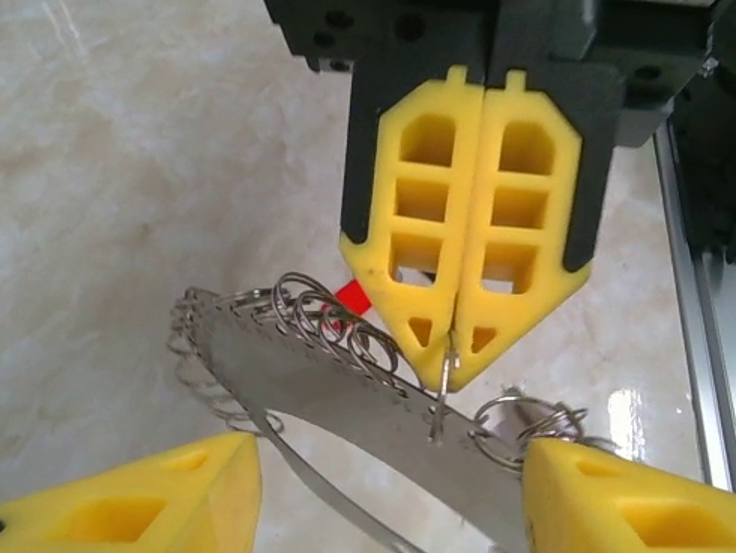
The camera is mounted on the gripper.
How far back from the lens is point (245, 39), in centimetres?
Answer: 53.5 centimetres.
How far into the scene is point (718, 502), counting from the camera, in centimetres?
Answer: 6.9 centimetres.
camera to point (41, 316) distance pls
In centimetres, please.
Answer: 37.8 centimetres.
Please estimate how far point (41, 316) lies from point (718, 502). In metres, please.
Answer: 0.395 metres.
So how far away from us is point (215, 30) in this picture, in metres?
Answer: 0.545 metres.
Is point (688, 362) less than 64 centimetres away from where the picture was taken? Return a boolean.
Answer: True
